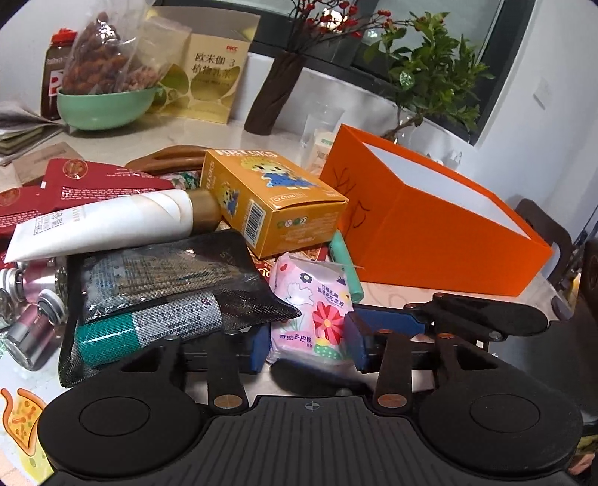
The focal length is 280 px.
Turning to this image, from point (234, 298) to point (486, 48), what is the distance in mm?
901

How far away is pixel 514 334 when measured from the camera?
0.119 m

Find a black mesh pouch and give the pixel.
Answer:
[157,292]

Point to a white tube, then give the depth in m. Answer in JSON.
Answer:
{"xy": [105, 221], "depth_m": 0.135}

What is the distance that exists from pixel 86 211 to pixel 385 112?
60.2 centimetres

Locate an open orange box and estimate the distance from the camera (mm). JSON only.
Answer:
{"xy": [430, 232], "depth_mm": 214}

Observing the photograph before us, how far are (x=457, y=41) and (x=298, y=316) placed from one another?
52.3 centimetres

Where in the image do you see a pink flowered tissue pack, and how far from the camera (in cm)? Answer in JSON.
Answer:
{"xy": [312, 310], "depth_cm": 15.6}

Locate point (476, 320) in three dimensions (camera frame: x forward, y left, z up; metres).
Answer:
(0.144, -0.100, -0.041)

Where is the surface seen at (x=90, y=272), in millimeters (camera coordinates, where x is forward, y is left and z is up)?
(120, 122, -11)

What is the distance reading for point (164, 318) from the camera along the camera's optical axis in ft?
0.407

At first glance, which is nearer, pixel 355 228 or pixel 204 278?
pixel 204 278

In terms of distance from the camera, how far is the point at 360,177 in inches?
9.58

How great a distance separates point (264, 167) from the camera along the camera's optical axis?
0.734 feet

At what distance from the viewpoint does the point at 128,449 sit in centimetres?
3.6

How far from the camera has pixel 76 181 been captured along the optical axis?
0.501 feet

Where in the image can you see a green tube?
(346,265)

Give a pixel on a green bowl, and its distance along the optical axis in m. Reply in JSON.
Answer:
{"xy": [105, 105], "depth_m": 0.259}

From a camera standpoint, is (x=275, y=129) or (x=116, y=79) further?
(x=275, y=129)

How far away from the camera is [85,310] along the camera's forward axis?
104mm

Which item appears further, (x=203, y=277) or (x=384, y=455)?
(x=203, y=277)

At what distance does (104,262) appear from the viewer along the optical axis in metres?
0.129

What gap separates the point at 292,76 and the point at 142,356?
0.480 meters
